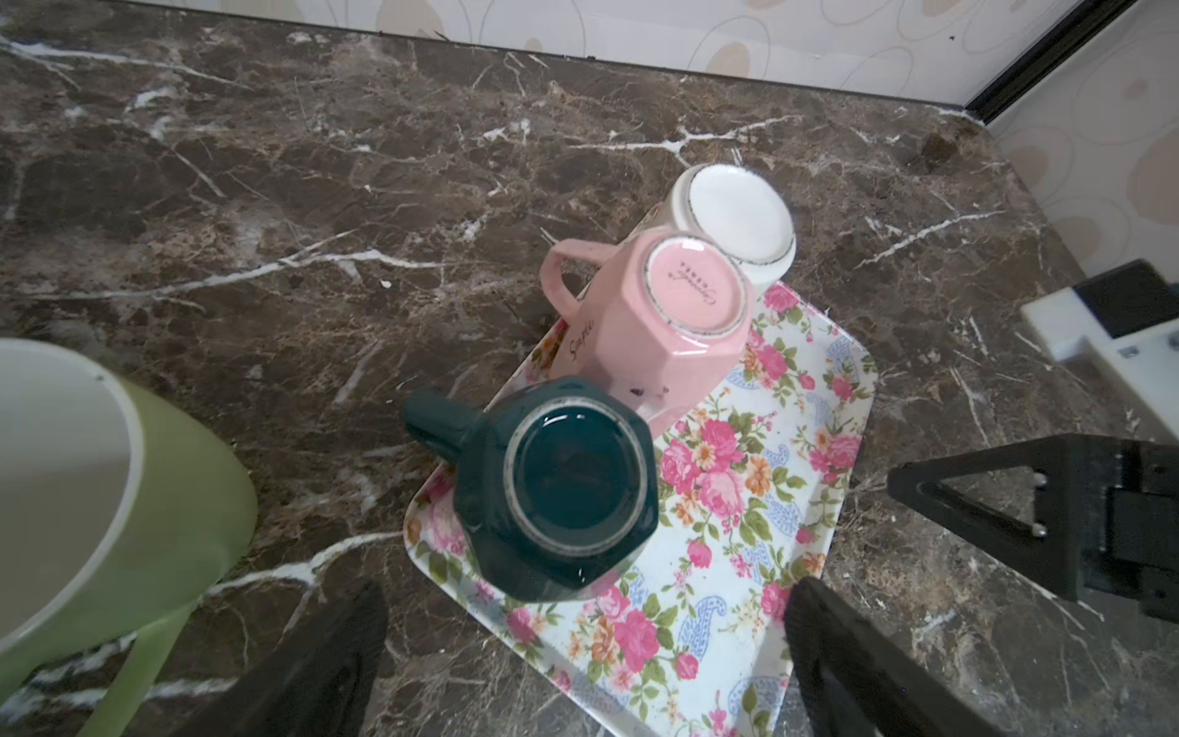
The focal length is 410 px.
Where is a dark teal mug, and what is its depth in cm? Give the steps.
Position in the image: (554, 456)
Opposite edges: (454, 499), (657, 479)
Apparent size = √((657 - 454)² + (499 - 479)²) = 204 px
True size ≈ 6.8 cm
Depth = focal length · true size / apparent size = 410 · 6.8 / 204 = 13.7 cm
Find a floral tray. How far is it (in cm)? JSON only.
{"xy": [669, 656], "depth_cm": 22.3}
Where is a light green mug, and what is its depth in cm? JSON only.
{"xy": [129, 502], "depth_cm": 11.1}
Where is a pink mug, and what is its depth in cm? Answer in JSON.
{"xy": [661, 318], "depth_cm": 16.0}
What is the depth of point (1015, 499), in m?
0.328
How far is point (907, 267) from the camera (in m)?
0.400
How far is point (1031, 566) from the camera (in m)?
0.188
